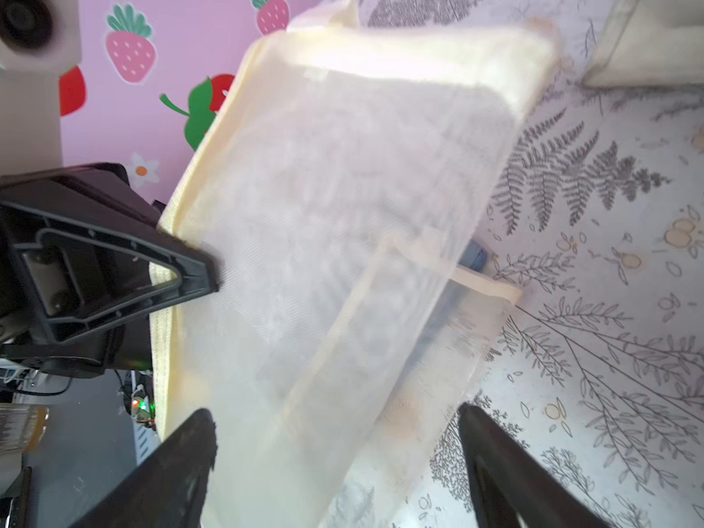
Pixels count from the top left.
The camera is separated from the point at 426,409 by 8.7 inches.
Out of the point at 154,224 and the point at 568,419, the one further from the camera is the point at 568,419.
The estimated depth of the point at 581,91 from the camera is 9.2 inches.
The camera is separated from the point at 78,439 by 17.8 inches.
